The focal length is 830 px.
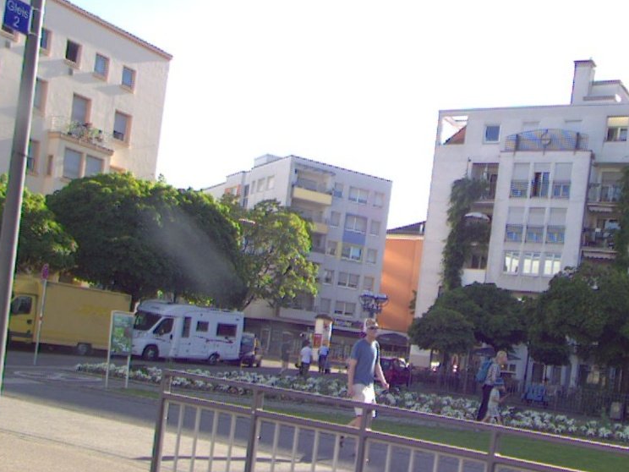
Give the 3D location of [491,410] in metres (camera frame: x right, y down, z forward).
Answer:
(3.72, 3.51, 17.03)

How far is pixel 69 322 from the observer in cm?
3349

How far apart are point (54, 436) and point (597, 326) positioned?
23103 millimetres

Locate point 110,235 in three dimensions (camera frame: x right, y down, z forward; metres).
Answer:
(-9.17, 0.08, 38.83)

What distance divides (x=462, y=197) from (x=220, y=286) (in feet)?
72.1

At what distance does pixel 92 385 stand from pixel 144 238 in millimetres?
21412

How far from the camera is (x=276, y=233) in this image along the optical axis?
230 feet

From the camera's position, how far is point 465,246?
2246 inches

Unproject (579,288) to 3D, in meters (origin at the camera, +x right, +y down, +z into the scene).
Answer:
(9.54, 1.80, 29.41)

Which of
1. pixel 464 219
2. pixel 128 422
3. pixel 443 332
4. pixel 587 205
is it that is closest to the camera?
pixel 128 422

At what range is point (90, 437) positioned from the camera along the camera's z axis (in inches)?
405

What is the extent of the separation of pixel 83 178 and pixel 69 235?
1111 cm

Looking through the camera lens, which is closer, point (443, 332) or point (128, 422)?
point (128, 422)

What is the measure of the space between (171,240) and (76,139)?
1338 centimetres

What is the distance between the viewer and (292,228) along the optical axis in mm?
71564

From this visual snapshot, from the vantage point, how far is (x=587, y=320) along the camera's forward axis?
29.0 m

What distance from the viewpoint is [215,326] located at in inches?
1564

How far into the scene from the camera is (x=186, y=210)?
4240 cm

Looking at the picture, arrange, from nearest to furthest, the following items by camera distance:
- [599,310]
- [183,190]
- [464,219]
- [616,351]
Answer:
1. [599,310]
2. [616,351]
3. [183,190]
4. [464,219]

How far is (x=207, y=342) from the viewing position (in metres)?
39.4

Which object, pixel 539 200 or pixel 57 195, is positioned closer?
pixel 57 195

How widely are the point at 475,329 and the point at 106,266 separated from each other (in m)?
17.4

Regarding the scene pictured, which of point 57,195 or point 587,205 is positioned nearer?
point 57,195
